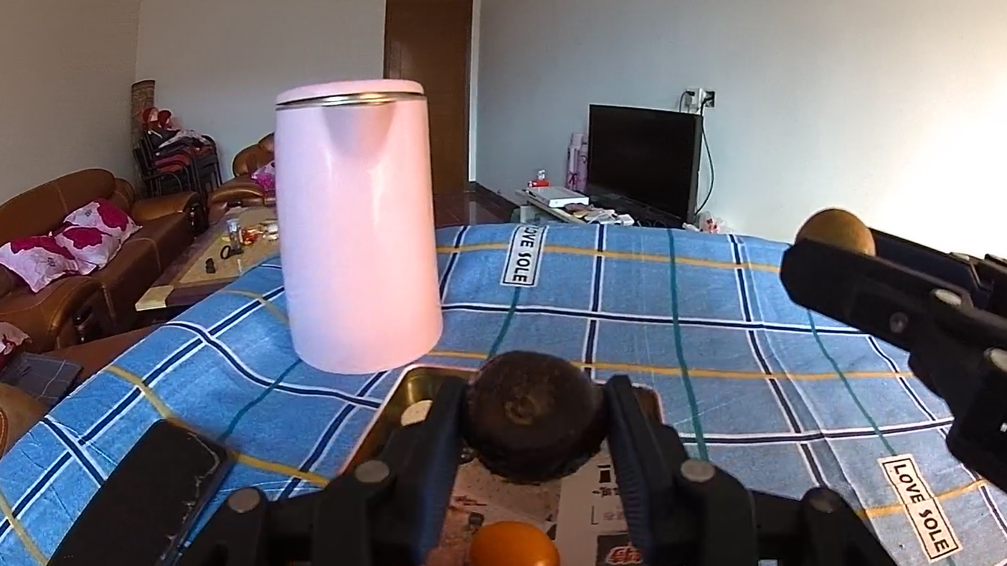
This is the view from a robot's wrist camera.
Query: Does the dark brown fruit at [537, 415] fit in 50 millimeters of space side to side? True or false?
Result: true
Query: Which is closer: the dark brown fruit at [537, 415], the bright orange citrus fruit at [513, 558]?
Result: the dark brown fruit
Query: What's the distance from my viewpoint to the dark television at [640, 153]? (in millimeters) Roughly is fine.
Result: approx. 1846 millimeters
Query: distance camera the tall pale pink kettle at [353, 169]
(in millimeters) Roughly is fine.
Result: approx. 267 millimeters
Query: How far is the blue checked cloth at [792, 399] from me, looking through this camera? (in millimeters) Roughly is fine.
Result: approx. 290 millimeters
